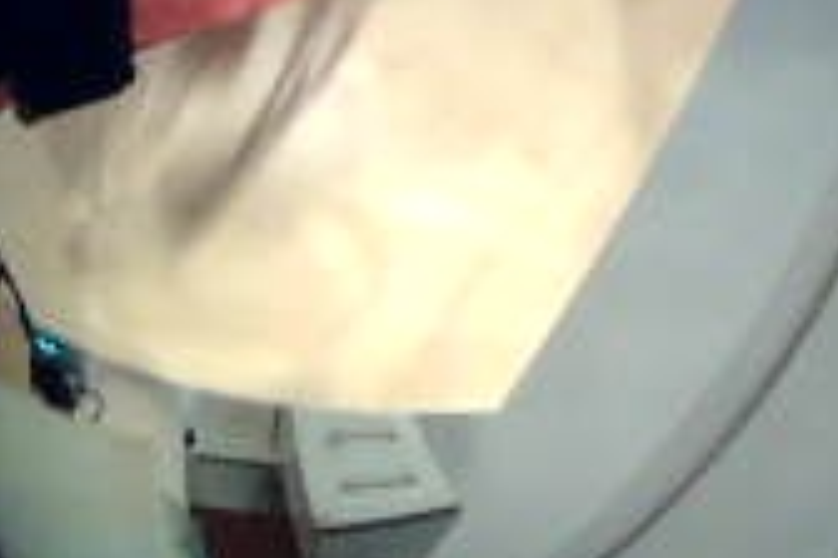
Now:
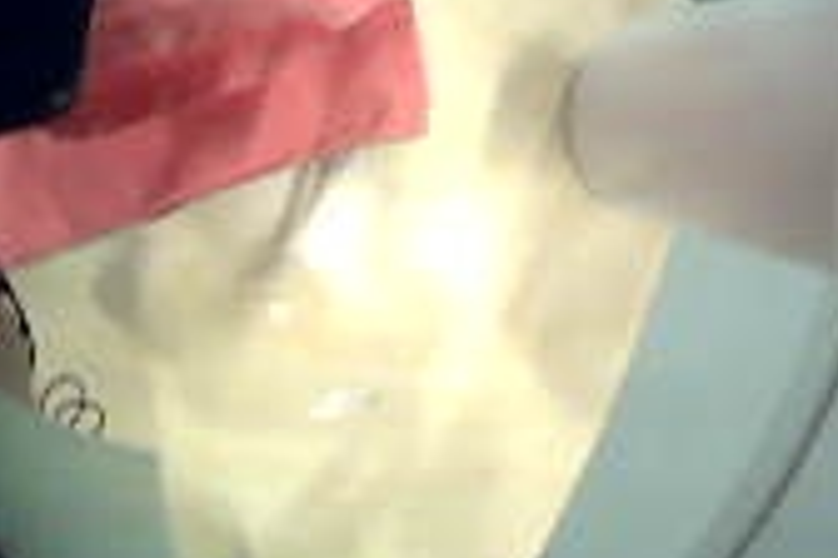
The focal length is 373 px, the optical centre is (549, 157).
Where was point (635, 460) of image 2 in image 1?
[610, 335]
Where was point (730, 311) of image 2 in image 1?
[739, 179]
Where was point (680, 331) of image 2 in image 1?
[683, 196]
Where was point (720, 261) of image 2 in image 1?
[735, 131]
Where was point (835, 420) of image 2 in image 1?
out of view
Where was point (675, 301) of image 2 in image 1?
[682, 167]
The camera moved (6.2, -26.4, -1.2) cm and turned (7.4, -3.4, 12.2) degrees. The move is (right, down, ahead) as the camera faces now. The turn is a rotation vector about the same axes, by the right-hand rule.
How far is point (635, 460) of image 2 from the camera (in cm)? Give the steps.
Same point in image 1: (610, 335)
Lens distortion: too large to triangulate
Depth ≈ 69.4 cm
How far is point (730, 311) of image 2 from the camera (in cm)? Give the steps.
Same point in image 1: (739, 179)
Lens distortion: too large to triangulate
Depth ≈ 67.4 cm
